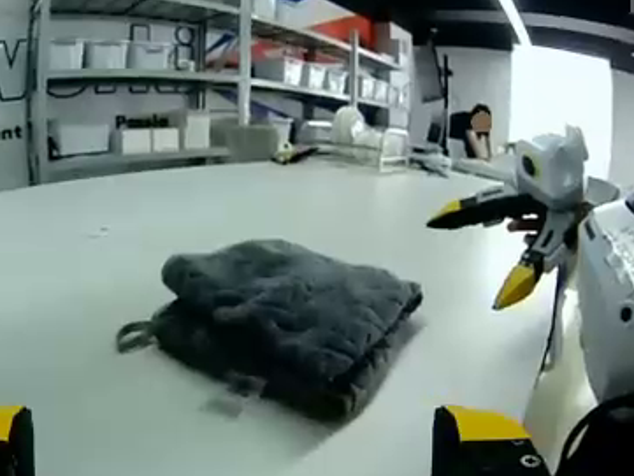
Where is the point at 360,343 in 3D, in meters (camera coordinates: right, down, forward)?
(0.031, 0.069, 0.242)

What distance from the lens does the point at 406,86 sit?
518.6 cm

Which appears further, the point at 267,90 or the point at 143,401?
the point at 267,90

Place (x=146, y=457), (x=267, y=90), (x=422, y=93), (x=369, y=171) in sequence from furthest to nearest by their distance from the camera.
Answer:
(x=267, y=90), (x=422, y=93), (x=369, y=171), (x=146, y=457)

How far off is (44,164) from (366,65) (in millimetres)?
4283

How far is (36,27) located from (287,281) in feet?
9.215

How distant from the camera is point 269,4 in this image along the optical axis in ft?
9.039

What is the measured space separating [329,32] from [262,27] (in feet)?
5.920

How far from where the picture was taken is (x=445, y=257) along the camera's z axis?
0.563 metres

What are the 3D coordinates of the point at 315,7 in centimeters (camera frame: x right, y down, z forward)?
(13.6, -292.2, 412.6)

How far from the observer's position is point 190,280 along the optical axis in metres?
0.281

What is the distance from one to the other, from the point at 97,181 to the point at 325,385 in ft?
3.379

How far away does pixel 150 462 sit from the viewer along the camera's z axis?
163 millimetres

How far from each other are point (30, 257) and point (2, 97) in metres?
2.410

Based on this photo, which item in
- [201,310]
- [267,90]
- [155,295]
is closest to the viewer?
[201,310]

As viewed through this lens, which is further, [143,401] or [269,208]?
[269,208]

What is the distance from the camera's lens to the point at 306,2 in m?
3.994

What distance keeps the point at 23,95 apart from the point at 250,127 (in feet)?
5.504

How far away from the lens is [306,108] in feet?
13.606

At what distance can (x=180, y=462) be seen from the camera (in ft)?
0.554

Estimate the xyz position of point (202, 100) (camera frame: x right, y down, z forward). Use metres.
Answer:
(-0.977, -1.245, 3.071)

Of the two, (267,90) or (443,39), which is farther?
(443,39)

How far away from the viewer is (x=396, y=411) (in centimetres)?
23.4
